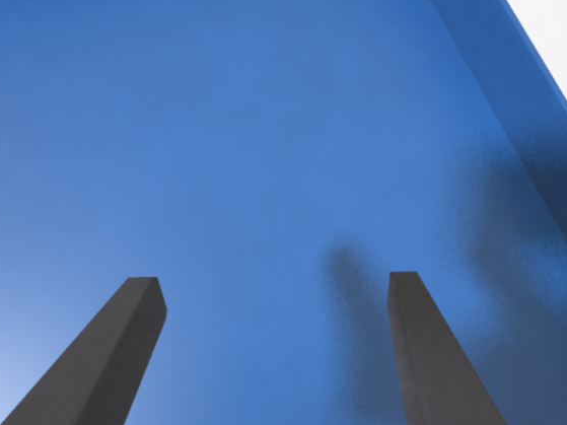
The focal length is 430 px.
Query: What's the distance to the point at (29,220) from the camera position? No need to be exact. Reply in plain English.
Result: Close to 15 cm.
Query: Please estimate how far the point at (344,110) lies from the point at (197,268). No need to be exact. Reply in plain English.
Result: I'd say 8 cm.
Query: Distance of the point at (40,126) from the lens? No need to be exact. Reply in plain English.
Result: About 16 cm from the camera.
